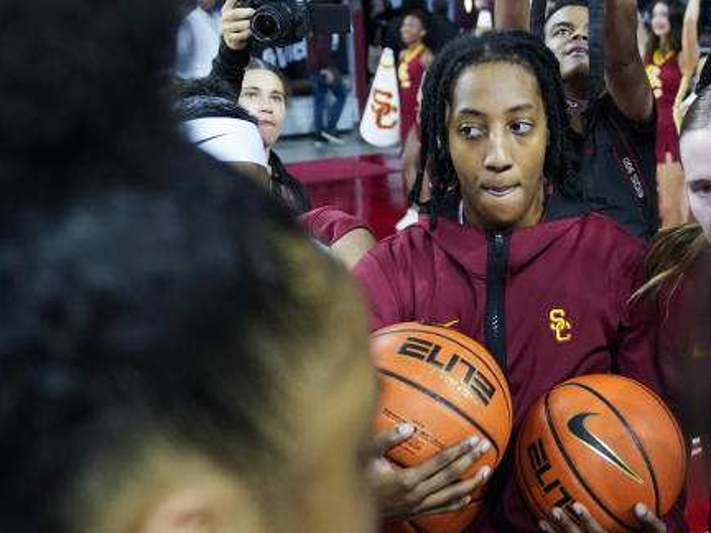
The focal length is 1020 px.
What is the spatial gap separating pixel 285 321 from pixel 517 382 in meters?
1.37

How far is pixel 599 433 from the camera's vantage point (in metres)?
1.80

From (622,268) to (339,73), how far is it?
11520mm

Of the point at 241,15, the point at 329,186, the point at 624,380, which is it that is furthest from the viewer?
the point at 329,186

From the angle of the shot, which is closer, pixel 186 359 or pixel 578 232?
pixel 186 359

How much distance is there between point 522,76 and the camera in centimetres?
217

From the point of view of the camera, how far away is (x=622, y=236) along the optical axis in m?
2.15

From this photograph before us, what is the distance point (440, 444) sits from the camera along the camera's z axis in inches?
70.1

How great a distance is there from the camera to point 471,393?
1.81 metres

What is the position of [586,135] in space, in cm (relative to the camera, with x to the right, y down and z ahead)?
(65, -37, 283)

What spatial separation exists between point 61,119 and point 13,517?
0.24m

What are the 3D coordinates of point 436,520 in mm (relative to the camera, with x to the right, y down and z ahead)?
(151, 471, 1870)

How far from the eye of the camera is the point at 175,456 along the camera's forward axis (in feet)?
2.18

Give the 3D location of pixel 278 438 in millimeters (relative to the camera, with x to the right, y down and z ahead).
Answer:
(-51, 119, 713)

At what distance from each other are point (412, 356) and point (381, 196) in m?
7.15

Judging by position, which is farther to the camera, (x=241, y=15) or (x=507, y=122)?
(x=241, y=15)

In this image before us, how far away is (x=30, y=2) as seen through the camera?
2.03 feet

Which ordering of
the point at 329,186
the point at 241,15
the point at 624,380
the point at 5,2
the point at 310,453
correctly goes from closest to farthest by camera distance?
the point at 5,2 < the point at 310,453 < the point at 624,380 < the point at 241,15 < the point at 329,186

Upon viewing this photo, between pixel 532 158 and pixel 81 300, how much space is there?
1596 millimetres

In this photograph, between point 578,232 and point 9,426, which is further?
point 578,232

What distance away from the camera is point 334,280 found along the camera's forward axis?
0.84 m

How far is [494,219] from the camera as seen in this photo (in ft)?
6.96

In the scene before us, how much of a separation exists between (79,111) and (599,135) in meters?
2.42
